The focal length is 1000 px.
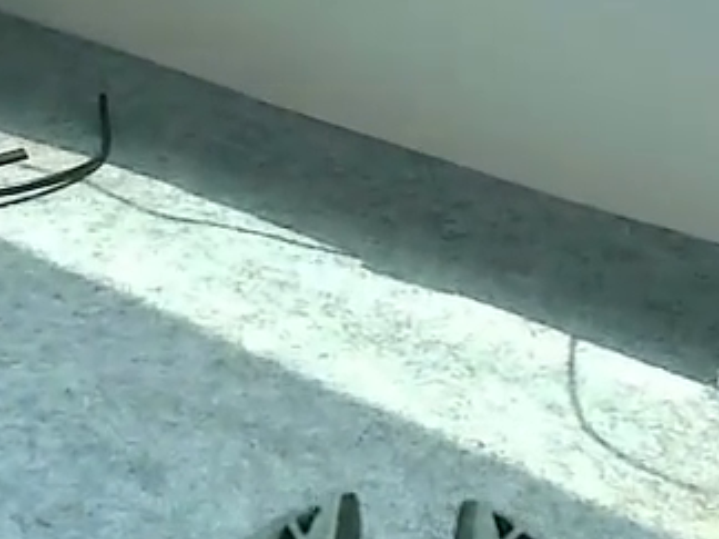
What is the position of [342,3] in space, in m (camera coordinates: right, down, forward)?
(-0.008, -0.139, 0.536)

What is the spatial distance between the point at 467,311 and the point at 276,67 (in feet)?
0.803

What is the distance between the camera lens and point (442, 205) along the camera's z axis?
1.452 feet

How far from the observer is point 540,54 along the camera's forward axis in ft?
1.606

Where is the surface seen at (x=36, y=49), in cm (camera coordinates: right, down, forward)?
(-16.2, -11.1, 53.4)

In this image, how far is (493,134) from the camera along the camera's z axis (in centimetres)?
52.0

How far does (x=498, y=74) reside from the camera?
0.506 meters

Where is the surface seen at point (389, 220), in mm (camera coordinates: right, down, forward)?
(13, -21, 432)

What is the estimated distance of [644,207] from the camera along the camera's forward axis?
491 mm

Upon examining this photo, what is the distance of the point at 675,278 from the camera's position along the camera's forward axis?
0.409m

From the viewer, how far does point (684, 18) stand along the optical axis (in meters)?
0.447

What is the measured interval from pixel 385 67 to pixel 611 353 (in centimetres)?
23.2

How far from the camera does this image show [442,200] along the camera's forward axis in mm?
446

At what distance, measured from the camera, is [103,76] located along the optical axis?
517 mm
